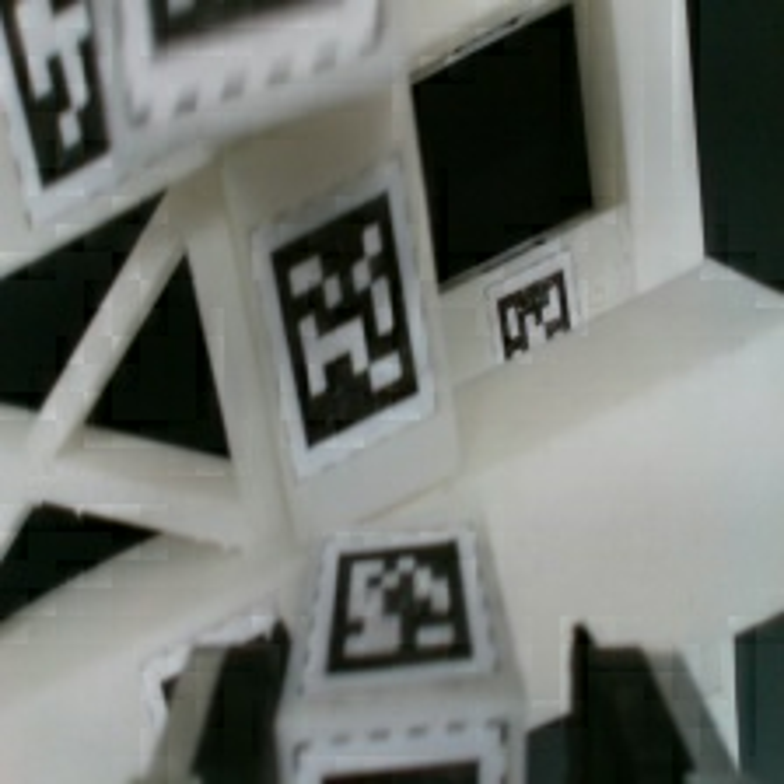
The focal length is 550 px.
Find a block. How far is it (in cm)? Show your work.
Location: (404, 666)
Endpoints: (295, 656), (512, 656)
Size in pixels = 512 - 295 = 217 px
Physical size ≈ 2.6 cm
Depth = focal length × physical size / size in pixels = 550 × 2.6 / 217 = 6.6 cm
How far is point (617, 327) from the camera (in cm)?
11.8
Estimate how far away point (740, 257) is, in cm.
19.4
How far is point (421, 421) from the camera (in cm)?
9.6
